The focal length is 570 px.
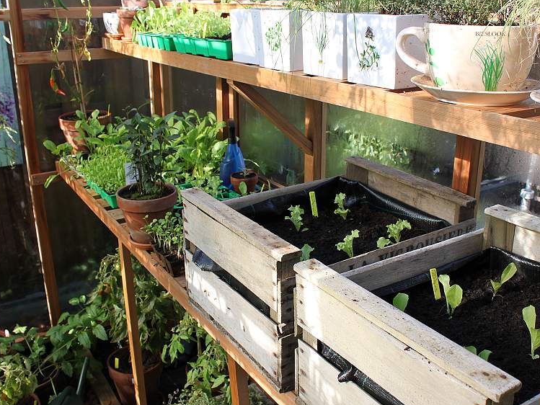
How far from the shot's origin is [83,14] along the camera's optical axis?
3.27 metres

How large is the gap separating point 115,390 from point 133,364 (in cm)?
91

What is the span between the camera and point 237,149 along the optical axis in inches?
83.6

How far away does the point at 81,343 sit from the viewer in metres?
3.03

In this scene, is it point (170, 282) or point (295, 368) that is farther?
point (170, 282)

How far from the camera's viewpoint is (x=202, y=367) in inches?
94.9

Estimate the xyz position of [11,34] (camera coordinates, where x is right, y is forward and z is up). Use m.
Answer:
(-1.41, 3.14, 0.92)

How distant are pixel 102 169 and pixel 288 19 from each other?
1.39 metres

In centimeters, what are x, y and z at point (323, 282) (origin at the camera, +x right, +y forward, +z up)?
(9, 101, -14)

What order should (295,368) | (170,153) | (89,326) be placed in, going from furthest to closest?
(89,326) > (170,153) > (295,368)

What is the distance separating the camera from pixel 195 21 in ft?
6.41

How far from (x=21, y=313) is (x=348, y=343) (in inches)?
131

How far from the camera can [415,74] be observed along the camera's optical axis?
1091mm

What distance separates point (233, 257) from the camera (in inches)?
50.7

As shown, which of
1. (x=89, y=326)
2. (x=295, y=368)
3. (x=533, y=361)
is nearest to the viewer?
(x=533, y=361)

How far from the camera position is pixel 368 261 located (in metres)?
1.21

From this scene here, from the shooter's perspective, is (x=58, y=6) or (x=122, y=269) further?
(x=58, y=6)

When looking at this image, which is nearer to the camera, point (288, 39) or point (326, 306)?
point (326, 306)

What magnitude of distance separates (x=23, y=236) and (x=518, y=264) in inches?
127

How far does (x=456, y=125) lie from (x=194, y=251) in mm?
813

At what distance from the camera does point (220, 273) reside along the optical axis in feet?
4.69

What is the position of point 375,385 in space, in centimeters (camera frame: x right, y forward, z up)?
(18, 99, -32)

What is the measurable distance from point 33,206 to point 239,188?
2.10 meters
